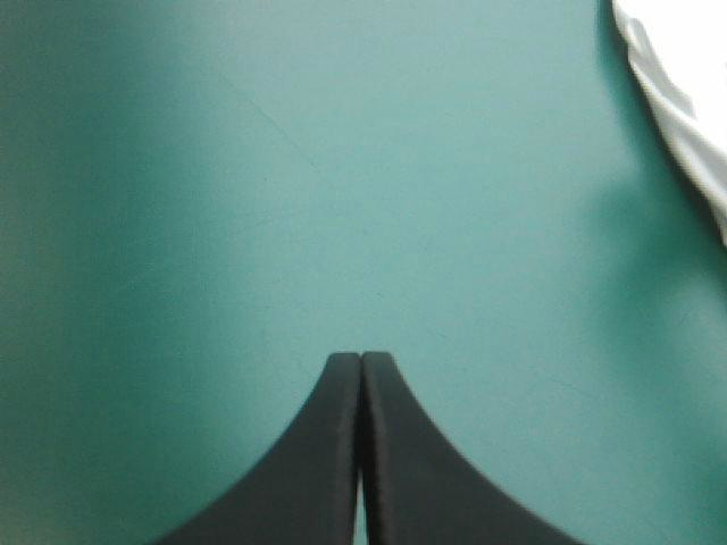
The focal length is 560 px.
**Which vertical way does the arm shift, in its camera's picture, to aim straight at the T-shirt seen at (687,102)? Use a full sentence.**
From the wrist cam's viewpoint, getting the tool on the T-shirt seen at (687,102) means going up.

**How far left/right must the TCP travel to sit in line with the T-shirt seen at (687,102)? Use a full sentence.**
Relative to the jaws, the side-to-side position of the T-shirt seen at (687,102) is 263 millimeters right.

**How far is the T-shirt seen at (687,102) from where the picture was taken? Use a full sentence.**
The estimated depth of the T-shirt seen at (687,102) from the camera is 452 millimeters.

